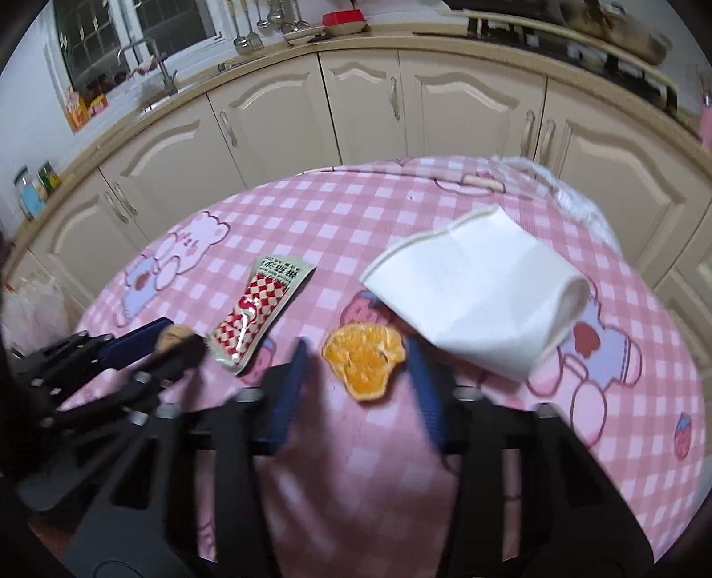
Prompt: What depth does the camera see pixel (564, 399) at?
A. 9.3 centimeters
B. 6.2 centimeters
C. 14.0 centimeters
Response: A.

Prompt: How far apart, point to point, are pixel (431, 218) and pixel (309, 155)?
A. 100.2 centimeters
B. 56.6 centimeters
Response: A.

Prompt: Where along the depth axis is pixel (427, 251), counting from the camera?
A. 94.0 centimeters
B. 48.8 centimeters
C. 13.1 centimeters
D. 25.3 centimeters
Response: C.

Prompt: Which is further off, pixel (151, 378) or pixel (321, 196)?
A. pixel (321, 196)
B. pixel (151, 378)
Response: A.

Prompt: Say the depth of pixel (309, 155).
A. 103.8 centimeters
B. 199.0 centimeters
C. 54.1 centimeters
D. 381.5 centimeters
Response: A.

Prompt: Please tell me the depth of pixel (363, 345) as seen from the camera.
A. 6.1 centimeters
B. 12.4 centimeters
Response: B.

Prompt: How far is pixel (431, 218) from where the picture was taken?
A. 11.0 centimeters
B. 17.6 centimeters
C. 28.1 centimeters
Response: B.

